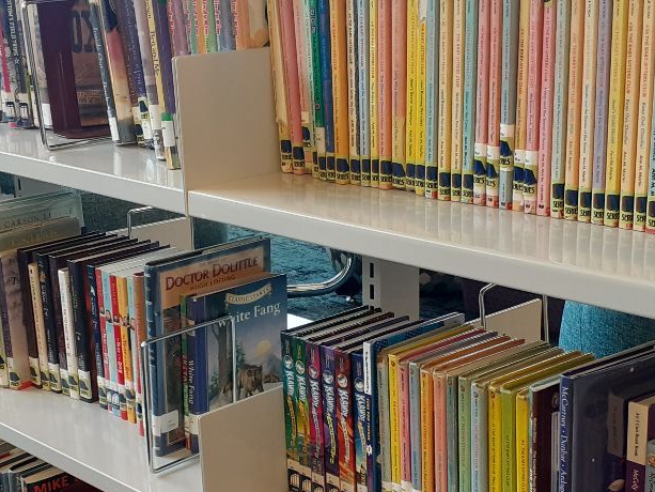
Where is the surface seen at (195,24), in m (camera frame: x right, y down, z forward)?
(-0.17, -0.28, 1.46)

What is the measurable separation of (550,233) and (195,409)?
659 millimetres

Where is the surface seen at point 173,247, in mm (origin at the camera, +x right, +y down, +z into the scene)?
(-269, 5, 1942)

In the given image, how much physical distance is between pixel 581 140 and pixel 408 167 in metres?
0.25

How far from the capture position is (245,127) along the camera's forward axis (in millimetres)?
1396

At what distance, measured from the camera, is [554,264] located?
977 millimetres

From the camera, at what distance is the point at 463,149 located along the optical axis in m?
1.22

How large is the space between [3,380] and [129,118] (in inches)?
22.2

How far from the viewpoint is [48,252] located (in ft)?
6.08

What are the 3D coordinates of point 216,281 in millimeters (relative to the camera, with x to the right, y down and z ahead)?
(-159, 52, 1579)

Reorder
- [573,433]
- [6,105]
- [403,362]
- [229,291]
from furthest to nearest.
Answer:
[6,105]
[229,291]
[403,362]
[573,433]

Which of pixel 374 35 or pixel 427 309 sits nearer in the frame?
pixel 374 35

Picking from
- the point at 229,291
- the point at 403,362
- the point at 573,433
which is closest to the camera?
the point at 573,433

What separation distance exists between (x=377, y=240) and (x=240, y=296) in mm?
451

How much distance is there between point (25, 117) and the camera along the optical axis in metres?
1.92

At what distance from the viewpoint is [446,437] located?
1.23 metres

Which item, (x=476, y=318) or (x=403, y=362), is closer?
(x=403, y=362)

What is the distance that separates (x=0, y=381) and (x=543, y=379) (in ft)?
3.67

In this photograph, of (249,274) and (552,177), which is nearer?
(552,177)

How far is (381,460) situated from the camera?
133 centimetres

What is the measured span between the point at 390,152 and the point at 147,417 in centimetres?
53

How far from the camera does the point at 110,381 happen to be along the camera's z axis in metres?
1.79

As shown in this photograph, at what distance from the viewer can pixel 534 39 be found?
1113mm
